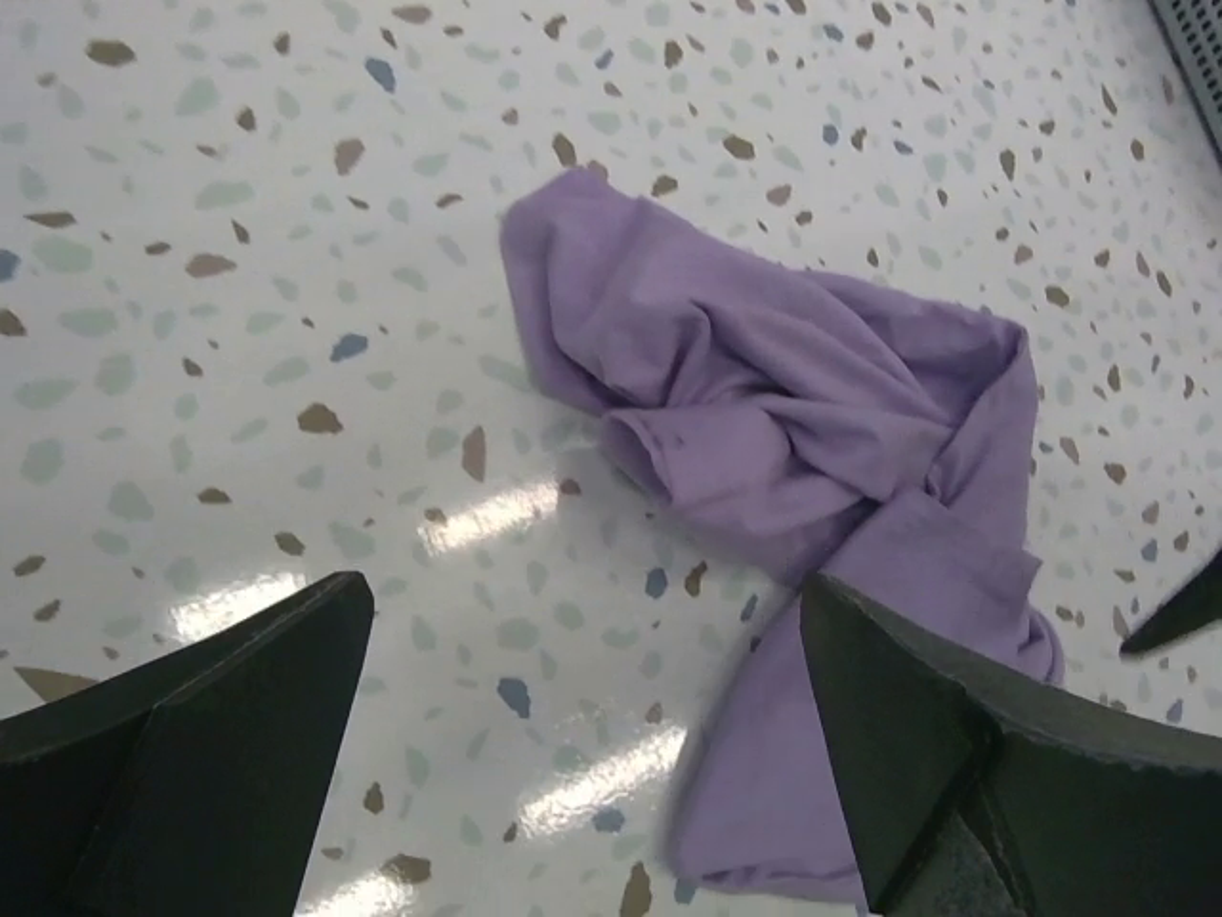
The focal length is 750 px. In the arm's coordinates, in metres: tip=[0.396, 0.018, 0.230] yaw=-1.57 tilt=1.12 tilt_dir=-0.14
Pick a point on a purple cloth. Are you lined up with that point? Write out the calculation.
Purple cloth: at (829, 421)
Where the gripper would land if it went straight down: (471, 627)
Gap right in the picture ≈ 0.175 m
Gap up in the picture ≈ 0.106 m
Picture right, in the arm's axes = (cos(yaw), sin(yaw)) = (cos(-1.57), sin(-1.57)) = (0.001, -1.000)
Picture up, in the arm's axes = (-sin(yaw), cos(yaw)) = (1.000, 0.001)
Move = gap right × picture right + gap up × picture up = 0.175 × (0.001, -1.000) + 0.106 × (1.000, 0.001) = (0.106, -0.175) m
Goal = tip + move = (0.396, 0.018) + (0.106, -0.175) = (0.502, -0.157) m
Distance to move = √(0.106² + (-0.175)²) = 0.205 m
Lined up (within 0.02 m)? 0.205 ≥ 0.02, so no
